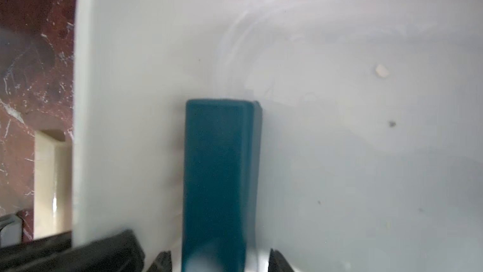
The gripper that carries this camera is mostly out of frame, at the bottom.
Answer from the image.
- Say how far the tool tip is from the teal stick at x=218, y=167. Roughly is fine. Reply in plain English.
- The separation between the fingertips and the teal stick at x=218, y=167 measures 2 in.
